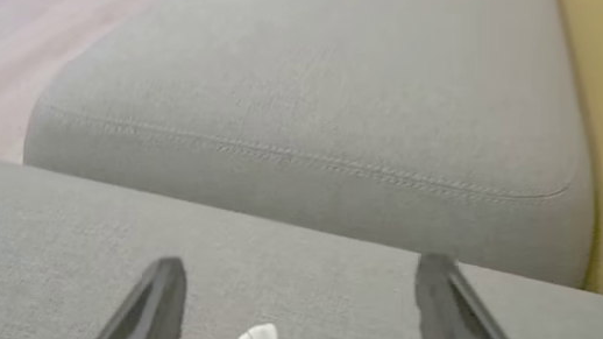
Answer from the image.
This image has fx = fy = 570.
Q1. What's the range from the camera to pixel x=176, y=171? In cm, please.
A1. 53.3 cm

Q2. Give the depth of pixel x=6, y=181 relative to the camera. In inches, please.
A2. 15.7 in

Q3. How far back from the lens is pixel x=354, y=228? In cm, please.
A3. 50.2 cm

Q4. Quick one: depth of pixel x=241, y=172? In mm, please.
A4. 521 mm

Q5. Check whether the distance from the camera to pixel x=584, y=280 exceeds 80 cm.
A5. nope

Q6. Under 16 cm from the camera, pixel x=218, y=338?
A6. nope

